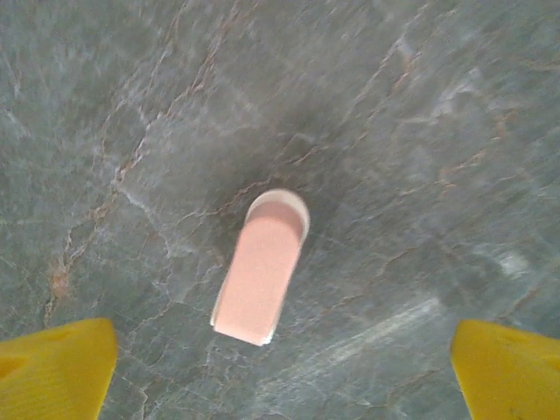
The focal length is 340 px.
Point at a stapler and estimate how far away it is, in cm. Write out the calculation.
Location: (262, 267)
Edge pixels: (234, 255), (292, 274)
Size in pixels = sqrt((292 - 234)**2 + (274 - 255)**2) = 61 px
Physical size ~ 2.2 cm
Distance = focal length * physical size / size in pixels = 340 * 2.2 / 61 = 12.3 cm
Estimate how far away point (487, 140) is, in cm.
14.5
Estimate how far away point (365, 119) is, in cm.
14.7
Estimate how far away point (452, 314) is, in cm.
16.2
